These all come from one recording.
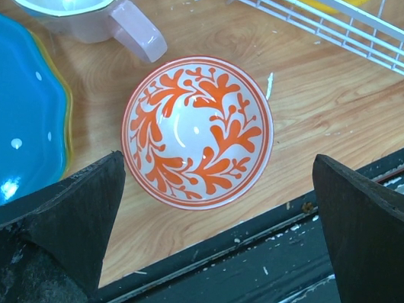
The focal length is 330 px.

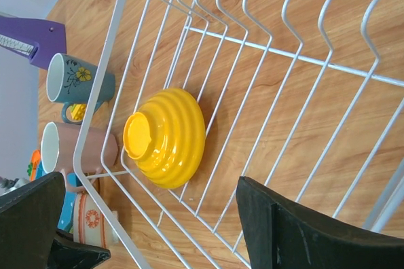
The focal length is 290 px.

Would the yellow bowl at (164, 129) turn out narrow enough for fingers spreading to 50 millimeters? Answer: No
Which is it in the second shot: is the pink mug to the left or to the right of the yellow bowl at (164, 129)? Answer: left
